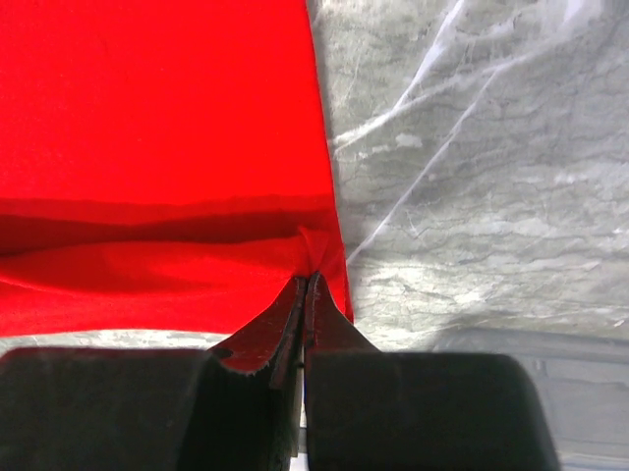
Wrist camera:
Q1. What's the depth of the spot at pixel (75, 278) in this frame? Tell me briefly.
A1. Looking through the camera, the spot at pixel (75, 278) is about 18.5 centimetres away.

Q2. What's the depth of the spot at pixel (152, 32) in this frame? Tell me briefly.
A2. Looking through the camera, the spot at pixel (152, 32) is about 10.6 centimetres away.

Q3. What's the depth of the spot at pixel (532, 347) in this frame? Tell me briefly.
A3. Looking through the camera, the spot at pixel (532, 347) is about 23.6 centimetres away.

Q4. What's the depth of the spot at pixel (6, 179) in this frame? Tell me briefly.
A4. Looking through the camera, the spot at pixel (6, 179) is about 15.1 centimetres away.

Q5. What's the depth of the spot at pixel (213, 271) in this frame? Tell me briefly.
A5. Looking through the camera, the spot at pixel (213, 271) is about 17.5 centimetres away.

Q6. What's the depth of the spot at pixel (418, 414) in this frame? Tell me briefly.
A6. Looking through the camera, the spot at pixel (418, 414) is about 3.0 centimetres away.

